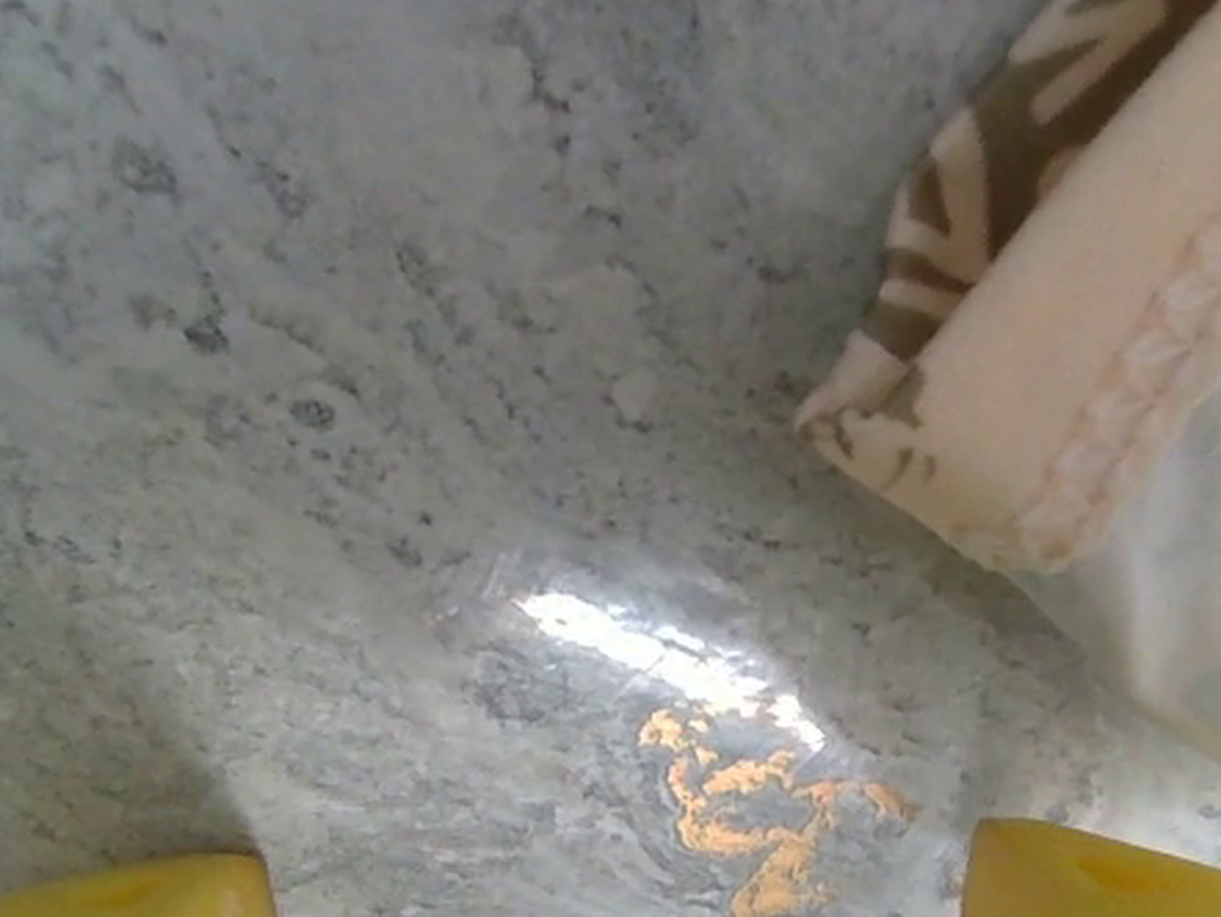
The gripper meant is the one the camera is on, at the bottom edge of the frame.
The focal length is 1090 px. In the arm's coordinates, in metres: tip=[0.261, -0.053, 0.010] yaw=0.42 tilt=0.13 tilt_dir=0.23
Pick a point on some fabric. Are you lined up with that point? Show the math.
Fabric: pixel (1150, 219)
Going straight down, the gripper lands at: (604, 873)
Gap right in the image ≈ 0.029 m
Gap up in the image ≈ 0.058 m
Image right, in the arm's axes = (cos(yaw), sin(yaw)) = (cos(0.42), sin(0.42)) = (0.913, 0.408)
Image up, in the arm's axes = (-sin(yaw), cos(yaw)) = (-0.408, 0.913)
Move = gap right × image right + gap up × image up = 0.029 × (0.913, 0.408) + 0.058 × (-0.408, 0.913) = (0.003, 0.065) m
New position = tip + move = (0.261, -0.053) + (0.003, 0.065) = (0.264, 0.012) m
Distance to move = √(0.003² + 0.065²) = 0.065 m
Lined up (within 0.02 m)? 0.065 ≥ 0.02, so no
